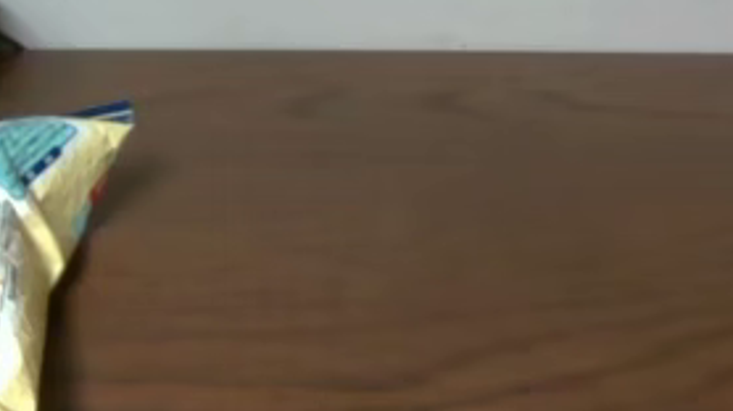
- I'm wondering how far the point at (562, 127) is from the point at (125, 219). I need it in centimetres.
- The segment joining the point at (125, 219) and the point at (562, 127) has a length of 26.4 centimeters.
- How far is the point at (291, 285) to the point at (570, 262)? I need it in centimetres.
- The estimated distance from the point at (570, 262) to the point at (291, 285) is 13.2 centimeters.
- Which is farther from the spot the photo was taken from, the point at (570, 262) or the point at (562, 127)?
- Between the point at (570, 262) and the point at (562, 127), the more distant from the lens is the point at (562, 127).
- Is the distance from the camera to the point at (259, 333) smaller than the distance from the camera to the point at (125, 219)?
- Yep
